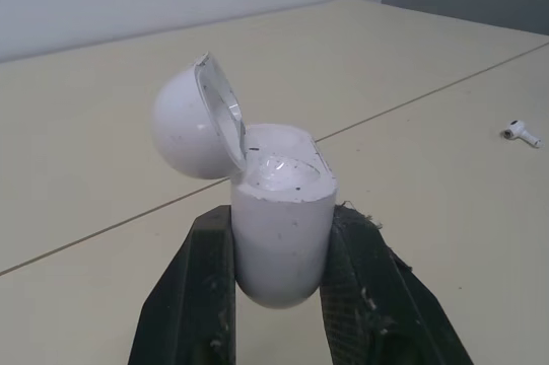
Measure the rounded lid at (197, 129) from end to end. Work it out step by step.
True size ≈ 2.0 cm
Endpoints: (183, 71), (210, 177)
Size in the image = √((210 - 183)² + (177 - 71)²) = 109 px
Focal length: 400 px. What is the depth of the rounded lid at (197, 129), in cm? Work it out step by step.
Distance from the camera = focal length · true size / size in the image = 400 · 2.0 / 109 = 7.3 cm
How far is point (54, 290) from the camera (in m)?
0.21
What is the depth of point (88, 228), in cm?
24.7
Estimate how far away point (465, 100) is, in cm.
39.8
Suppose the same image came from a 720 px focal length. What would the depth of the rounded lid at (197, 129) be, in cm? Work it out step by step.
Distance from the camera = focal length · true size / size in the image = 720 · 2.0 / 109 = 13.2 cm
